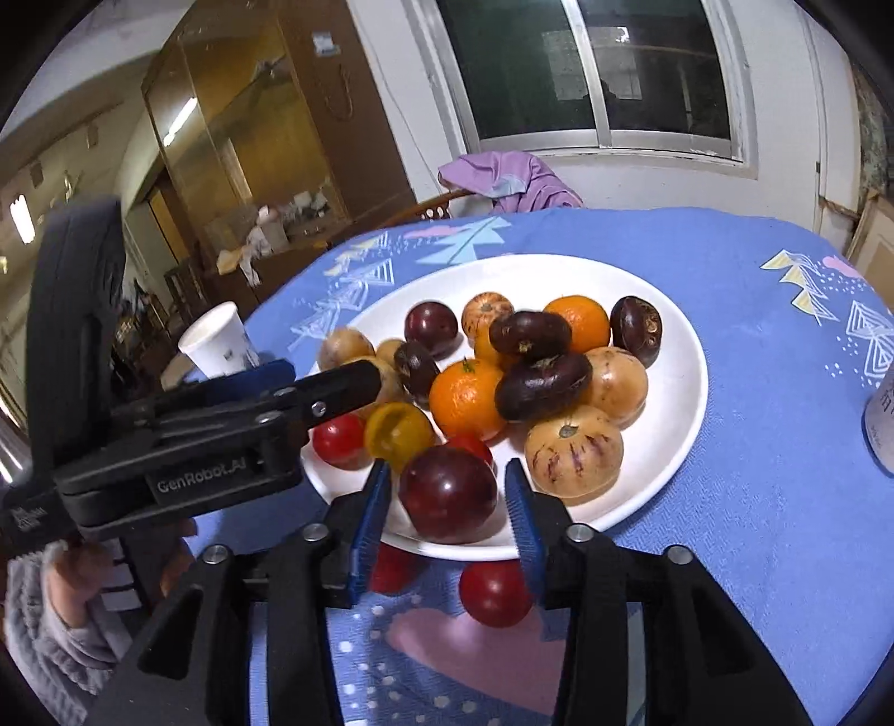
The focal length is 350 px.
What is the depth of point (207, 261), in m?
1.541
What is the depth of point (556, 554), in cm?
7.0
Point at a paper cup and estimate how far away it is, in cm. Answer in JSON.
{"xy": [215, 341], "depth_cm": 25.8}
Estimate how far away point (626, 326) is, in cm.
18.1
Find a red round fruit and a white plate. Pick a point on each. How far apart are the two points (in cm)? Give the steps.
Red round fruit: pixel (445, 490), depth ≈ 11.9 cm
White plate: pixel (659, 439), depth ≈ 14.3 cm
Offset across the image ≈ 10.4 cm
Depth offset = 14.3 - 11.9 = 2.4 cm
Total distance = √(offset across the image² + depth offset²) = √(10.4² + 2.4²) = 10.7 cm
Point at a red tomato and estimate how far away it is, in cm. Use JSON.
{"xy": [495, 596], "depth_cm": 11.1}
